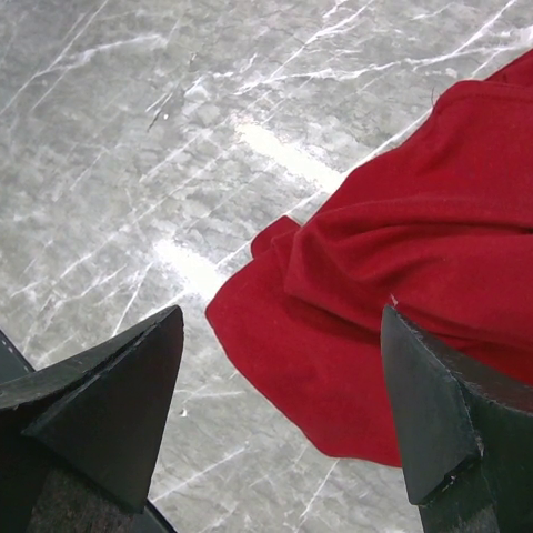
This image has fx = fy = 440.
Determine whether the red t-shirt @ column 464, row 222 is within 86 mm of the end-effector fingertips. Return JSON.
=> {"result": false}
